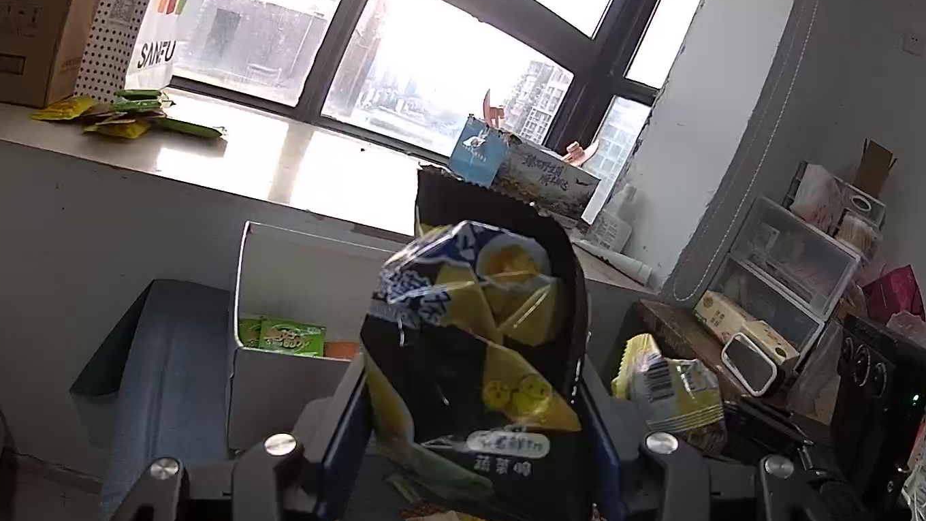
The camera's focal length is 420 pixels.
Width across the black chip bag, please. (in cm) No need to be exact.
about 5 cm

If you measured from the camera, would the white box located at column 295, row 276 or the black chip bag be closer?
the black chip bag

What's the 3D distance the black chip bag located at column 473, row 331 to the white box located at column 295, row 276 (cm)? No need to be exact.
about 42 cm

